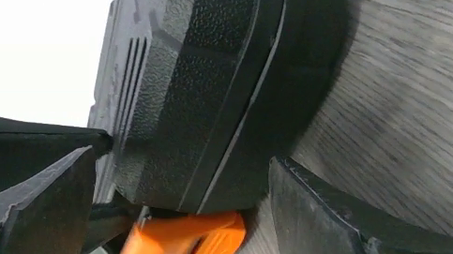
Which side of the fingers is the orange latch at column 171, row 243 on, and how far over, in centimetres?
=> The arm's lateral step to align the jaws with the orange latch at column 171, row 243 is 0.4 centimetres to the left.
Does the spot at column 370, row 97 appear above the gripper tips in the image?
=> Yes.
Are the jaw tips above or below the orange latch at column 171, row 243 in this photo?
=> The jaw tips appear above the orange latch at column 171, row 243 in the photo.
